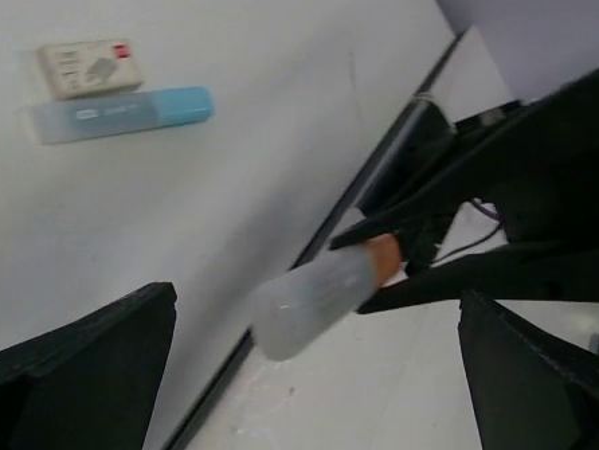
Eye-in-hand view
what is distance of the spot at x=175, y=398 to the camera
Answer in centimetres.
Maybe 33.6 centimetres.
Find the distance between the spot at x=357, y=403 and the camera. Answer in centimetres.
Maybe 43.6 centimetres.
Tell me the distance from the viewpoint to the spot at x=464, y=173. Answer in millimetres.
It's roughly 182 millimetres from the lens.
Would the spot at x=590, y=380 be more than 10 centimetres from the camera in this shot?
No.
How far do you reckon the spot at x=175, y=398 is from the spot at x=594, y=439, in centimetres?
I'd say 30.5 centimetres.
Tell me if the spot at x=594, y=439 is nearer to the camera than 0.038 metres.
No.
